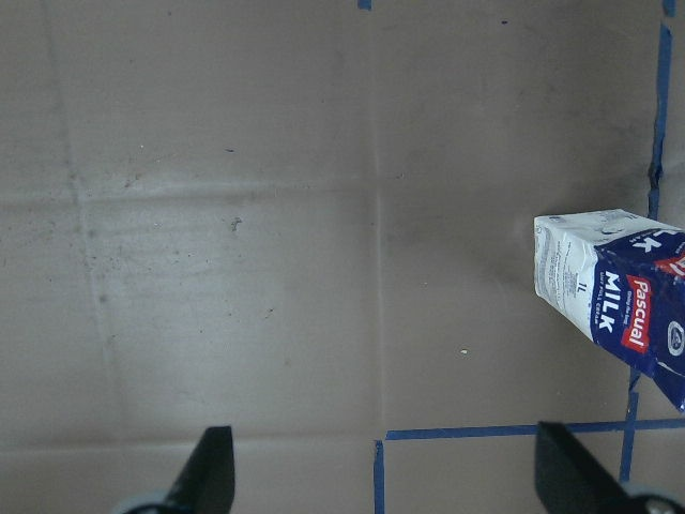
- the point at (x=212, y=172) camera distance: 41.4 cm
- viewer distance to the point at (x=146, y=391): 45.9 cm
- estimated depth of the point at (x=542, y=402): 46.1 cm
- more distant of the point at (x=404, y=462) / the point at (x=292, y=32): the point at (x=404, y=462)
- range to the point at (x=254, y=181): 41.6 cm
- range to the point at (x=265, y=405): 46.2 cm
